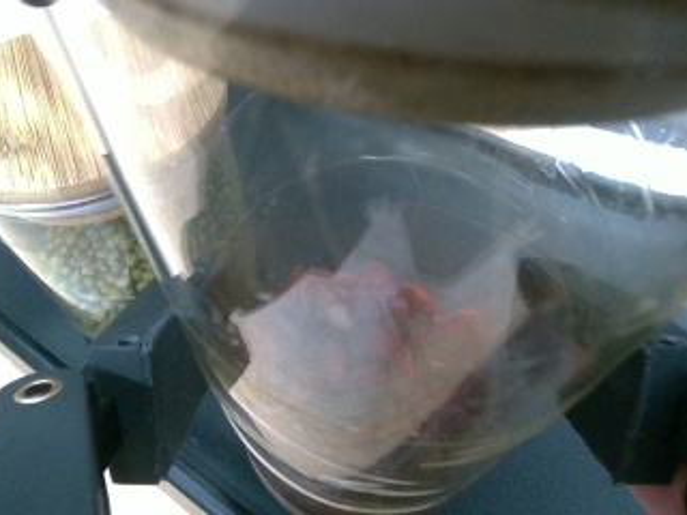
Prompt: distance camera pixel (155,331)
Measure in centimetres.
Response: Looks like 7.1 centimetres.

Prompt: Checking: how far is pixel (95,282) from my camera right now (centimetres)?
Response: I'd say 13.1 centimetres.

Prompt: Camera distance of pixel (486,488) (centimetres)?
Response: Estimated at 14.4 centimetres.

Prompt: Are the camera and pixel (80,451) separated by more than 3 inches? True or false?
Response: false

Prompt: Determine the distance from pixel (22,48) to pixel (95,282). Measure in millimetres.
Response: Somewhere around 64 millimetres.

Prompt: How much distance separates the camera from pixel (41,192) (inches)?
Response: I'd estimate 4.0 inches.

